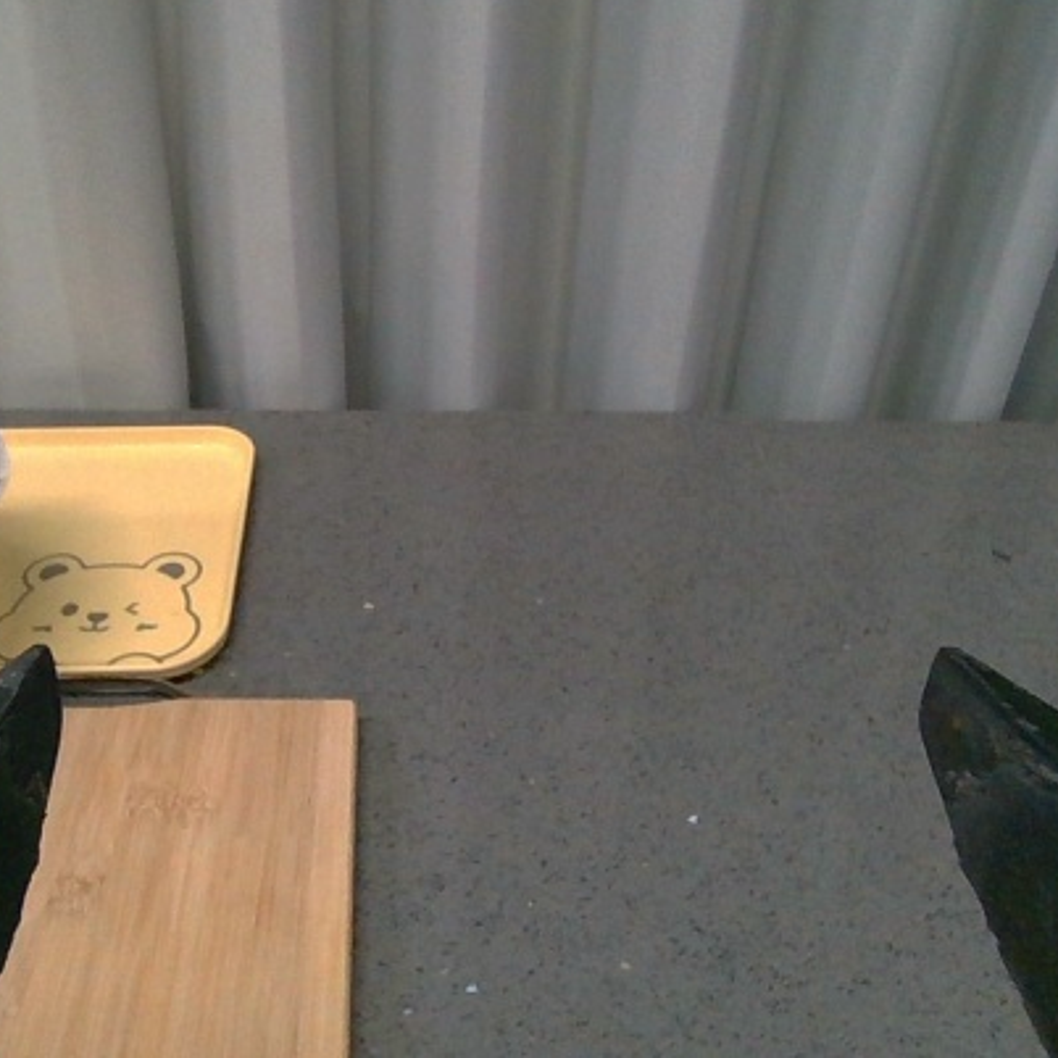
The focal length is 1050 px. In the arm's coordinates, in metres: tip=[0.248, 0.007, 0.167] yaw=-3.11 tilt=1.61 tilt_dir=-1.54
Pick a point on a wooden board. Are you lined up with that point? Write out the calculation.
Wooden board: pixel (185, 927)
Where the gripper would land, going straight down: below the image
Offset right in the image ≈ -0.086 m
Offset up in the image ≈ 0.168 m
Image right, in the arm's axes = (cos(yaw), sin(yaw)) = (cos(-3.11), sin(-3.11)) = (-1.000, -0.032)
Image up, in the arm's axes = (-sin(yaw), cos(yaw)) = (0.032, -1.000)
Move = offset right × image right + offset up × image up = -0.086 × (-1.000, -0.032) + 0.168 × (0.032, -1.000) = (0.091, -0.165) m
Goal = tip + move = (0.248, 0.007) + (0.091, -0.165) = (0.339, -0.158) m
Length of the move = √(0.091² + (-0.165)²) = 0.188 m
Lined up (within 0.02 m)? 0.188 ≥ 0.02, so no
